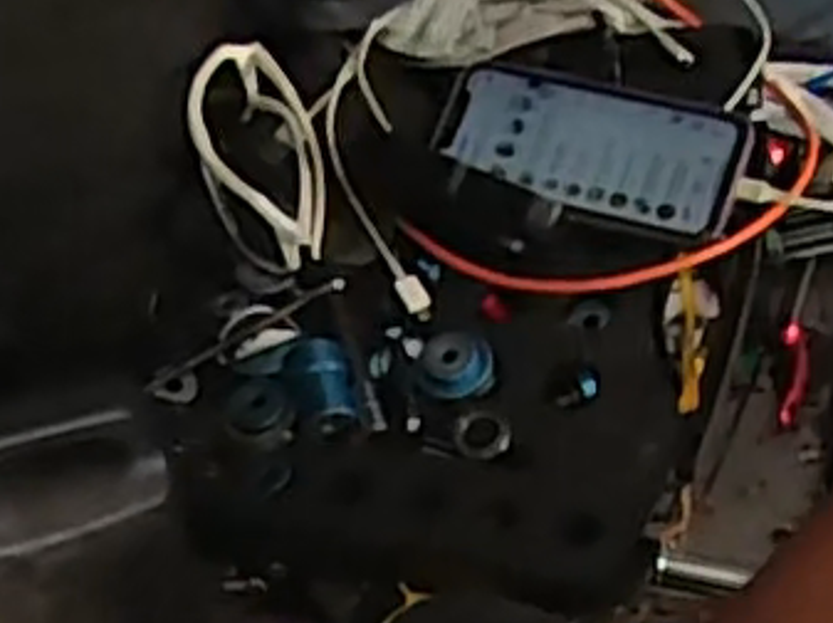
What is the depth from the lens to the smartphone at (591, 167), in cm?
70.6
